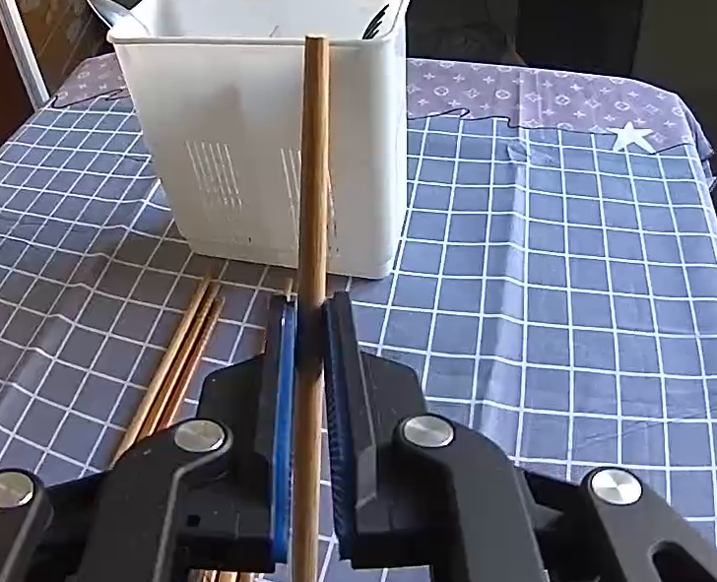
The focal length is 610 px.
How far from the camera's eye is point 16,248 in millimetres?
391

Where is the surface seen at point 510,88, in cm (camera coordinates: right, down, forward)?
(13.1, -16.6, 48.1)

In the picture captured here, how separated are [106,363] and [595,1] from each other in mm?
1250

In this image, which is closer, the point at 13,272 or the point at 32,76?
the point at 13,272

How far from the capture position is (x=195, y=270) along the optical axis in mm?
371

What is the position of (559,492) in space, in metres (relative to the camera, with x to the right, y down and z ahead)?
(0.029, 0.030, 0.082)

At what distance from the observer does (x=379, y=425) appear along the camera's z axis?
3.63 inches

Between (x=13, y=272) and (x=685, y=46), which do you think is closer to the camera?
(x=13, y=272)

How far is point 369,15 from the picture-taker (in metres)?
0.277

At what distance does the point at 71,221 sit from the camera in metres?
0.408

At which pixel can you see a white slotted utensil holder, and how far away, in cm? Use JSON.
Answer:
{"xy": [275, 134], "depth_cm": 28.3}

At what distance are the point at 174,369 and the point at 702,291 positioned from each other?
0.311 meters

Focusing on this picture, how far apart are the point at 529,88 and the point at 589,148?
0.293 ft

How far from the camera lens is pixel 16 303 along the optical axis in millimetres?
358

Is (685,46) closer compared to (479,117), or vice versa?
(479,117)

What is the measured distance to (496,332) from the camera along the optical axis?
12.82 inches

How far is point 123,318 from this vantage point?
1.142 feet

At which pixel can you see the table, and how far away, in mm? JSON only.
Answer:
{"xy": [552, 310], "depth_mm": 336}

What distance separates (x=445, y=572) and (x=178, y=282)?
12.75 inches

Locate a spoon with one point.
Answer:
(106, 9)
